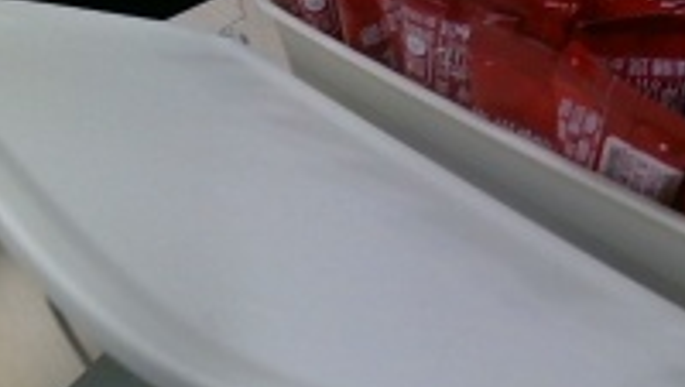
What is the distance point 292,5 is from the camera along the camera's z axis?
0.20 metres

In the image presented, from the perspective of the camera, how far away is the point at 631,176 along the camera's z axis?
12.1 centimetres

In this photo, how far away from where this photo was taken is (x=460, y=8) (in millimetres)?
147

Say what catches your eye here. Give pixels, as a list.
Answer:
- white lid (285, 268)

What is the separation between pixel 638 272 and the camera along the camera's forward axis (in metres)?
0.11

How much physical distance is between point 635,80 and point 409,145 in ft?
0.18

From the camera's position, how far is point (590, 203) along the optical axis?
4.50 inches

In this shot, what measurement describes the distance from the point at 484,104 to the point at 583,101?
25 millimetres

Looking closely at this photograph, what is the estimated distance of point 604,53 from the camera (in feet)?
0.42

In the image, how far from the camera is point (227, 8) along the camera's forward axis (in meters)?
0.54

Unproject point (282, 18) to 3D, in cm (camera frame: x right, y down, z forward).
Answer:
(-1.4, -4.4, 19.6)

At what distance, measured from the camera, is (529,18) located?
0.477 ft

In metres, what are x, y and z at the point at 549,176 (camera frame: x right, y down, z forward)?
(0.036, -0.003, 0.125)
